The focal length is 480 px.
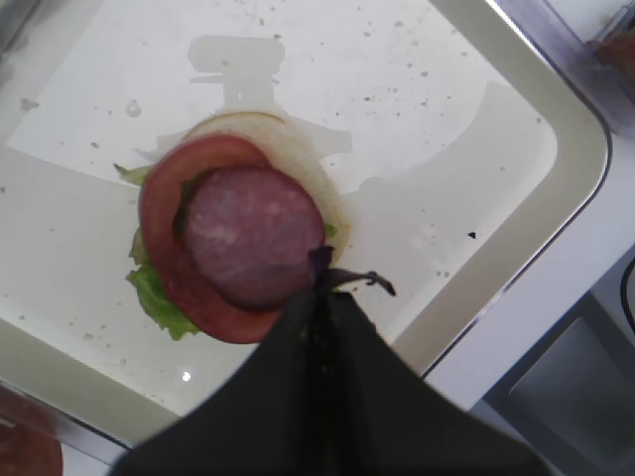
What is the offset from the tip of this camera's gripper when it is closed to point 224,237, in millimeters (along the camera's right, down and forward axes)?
(-37, -19, 65)

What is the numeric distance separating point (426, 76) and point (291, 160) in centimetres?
7.2

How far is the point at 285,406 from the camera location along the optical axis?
0.070m

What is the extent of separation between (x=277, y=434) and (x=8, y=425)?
0.215 metres

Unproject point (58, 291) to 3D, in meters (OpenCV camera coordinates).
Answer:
(-0.120, 0.035, 0.227)

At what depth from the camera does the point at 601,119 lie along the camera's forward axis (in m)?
0.212

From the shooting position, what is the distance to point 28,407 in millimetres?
218

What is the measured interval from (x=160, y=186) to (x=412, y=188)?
116 millimetres

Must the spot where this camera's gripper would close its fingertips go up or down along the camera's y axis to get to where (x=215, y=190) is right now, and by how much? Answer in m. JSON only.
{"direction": "up", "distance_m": 0.037}

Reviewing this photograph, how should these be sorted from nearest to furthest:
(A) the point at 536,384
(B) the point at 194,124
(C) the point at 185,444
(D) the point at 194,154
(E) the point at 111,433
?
(C) the point at 185,444, (D) the point at 194,154, (B) the point at 194,124, (E) the point at 111,433, (A) the point at 536,384

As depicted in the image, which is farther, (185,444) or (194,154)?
(194,154)

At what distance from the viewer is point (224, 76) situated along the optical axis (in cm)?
20.7

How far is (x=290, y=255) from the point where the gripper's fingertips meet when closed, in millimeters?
74

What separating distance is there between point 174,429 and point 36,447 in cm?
21.0

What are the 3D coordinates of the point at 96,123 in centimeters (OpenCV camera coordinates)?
(-9.3, -3.9, 20.6)

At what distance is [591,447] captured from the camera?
0.485 meters

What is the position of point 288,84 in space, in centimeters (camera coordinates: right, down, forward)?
(-1.3, -5.7, 21.2)

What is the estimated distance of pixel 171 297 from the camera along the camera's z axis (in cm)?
19.9

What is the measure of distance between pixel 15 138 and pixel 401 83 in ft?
0.545

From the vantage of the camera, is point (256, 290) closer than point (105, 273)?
Yes

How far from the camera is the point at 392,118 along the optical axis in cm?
22.3

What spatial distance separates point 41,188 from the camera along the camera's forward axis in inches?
8.33

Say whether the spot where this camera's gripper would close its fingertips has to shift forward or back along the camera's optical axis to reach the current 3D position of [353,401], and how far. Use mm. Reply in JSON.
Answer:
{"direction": "back", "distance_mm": 50}

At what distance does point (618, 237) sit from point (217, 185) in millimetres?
210

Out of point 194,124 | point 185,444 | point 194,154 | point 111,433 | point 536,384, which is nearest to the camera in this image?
point 185,444

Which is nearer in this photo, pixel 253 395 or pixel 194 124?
pixel 253 395

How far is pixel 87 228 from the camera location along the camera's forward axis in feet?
0.720
